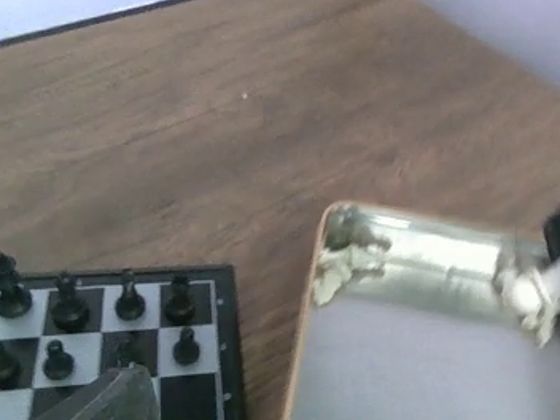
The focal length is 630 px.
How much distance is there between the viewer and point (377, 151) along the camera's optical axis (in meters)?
0.540

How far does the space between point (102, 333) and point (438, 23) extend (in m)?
0.531

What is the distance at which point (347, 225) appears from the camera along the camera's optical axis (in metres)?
0.424

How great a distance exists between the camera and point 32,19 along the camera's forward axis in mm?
635

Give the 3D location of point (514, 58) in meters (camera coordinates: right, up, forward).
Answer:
(0.288, 0.187, 0.730)

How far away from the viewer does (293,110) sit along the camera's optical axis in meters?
0.568

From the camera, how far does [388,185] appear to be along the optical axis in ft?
1.678

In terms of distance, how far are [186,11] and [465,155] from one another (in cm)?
33.2

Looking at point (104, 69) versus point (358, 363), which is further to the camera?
point (104, 69)

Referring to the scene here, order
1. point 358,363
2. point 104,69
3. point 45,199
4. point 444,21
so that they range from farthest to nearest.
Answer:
point 444,21 → point 104,69 → point 45,199 → point 358,363

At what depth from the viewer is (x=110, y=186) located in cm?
48.1

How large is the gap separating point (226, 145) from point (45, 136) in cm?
13.9

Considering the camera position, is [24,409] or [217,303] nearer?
[24,409]

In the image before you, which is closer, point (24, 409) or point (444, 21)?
point (24, 409)

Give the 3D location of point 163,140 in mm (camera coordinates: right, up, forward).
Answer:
(-93, 57, 523)

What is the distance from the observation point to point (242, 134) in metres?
0.539

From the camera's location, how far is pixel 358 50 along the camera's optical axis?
654 mm

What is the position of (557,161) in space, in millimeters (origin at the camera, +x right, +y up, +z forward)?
(261, 45, 556)

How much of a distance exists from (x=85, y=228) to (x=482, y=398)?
28.9 centimetres

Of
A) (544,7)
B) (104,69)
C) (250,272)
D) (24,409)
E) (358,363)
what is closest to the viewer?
(24,409)

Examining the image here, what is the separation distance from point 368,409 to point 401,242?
0.118 m

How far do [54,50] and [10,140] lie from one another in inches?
5.05

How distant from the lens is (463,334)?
415 mm
